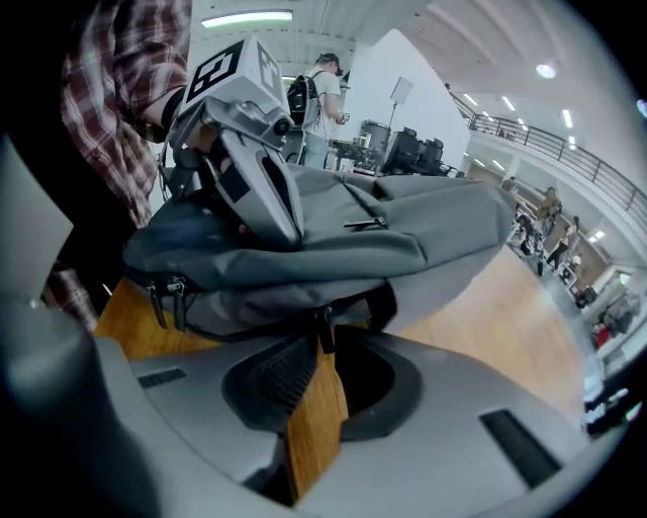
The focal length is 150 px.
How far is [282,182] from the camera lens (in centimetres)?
14.2

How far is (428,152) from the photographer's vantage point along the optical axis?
8.224 feet

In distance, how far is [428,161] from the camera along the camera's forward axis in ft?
8.171

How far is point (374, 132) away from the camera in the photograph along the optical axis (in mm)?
2338
